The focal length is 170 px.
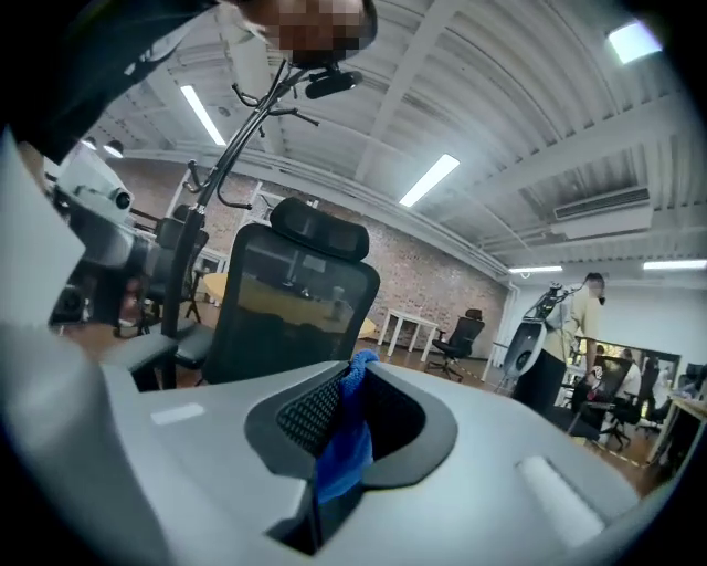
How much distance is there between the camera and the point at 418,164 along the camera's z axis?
1977 mm

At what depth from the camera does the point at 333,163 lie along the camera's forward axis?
2451mm

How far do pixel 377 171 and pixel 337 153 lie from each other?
0.693 meters

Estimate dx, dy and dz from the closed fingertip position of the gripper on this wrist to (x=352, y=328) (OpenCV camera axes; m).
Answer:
(-0.005, 0.126, 0.448)

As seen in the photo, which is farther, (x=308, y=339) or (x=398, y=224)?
(x=398, y=224)

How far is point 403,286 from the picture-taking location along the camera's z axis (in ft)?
10.296

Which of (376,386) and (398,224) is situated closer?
(376,386)

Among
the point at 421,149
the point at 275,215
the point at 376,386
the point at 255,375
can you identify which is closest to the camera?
the point at 376,386

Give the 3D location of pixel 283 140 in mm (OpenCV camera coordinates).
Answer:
(-1172, -2177, 2084)

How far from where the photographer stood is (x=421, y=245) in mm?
3302

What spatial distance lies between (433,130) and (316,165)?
6.581 ft

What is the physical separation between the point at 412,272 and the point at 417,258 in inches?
12.60

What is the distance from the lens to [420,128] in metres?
1.455

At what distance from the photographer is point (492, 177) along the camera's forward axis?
1613 mm

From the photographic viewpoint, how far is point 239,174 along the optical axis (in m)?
2.661

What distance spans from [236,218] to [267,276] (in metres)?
3.079

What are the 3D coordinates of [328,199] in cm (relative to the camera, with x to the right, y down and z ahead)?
(-51.7, -143.3, 288.6)

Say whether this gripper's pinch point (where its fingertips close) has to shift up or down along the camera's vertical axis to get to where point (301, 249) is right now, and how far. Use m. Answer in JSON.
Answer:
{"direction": "up", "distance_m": 0.151}

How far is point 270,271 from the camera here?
0.513 metres

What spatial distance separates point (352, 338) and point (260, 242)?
1.509 ft

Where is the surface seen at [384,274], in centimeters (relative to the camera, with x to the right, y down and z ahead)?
(53.4, -4.1, 307.9)

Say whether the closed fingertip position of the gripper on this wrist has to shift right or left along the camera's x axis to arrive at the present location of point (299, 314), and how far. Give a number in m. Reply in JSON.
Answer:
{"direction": "left", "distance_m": 0.175}

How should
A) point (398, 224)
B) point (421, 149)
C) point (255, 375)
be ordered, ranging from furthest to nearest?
point (398, 224)
point (421, 149)
point (255, 375)

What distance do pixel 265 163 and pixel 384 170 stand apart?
2055 millimetres

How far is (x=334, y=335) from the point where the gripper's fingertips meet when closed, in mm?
447

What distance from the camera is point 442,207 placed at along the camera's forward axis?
8.726 feet

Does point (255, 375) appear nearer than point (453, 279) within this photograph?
Yes
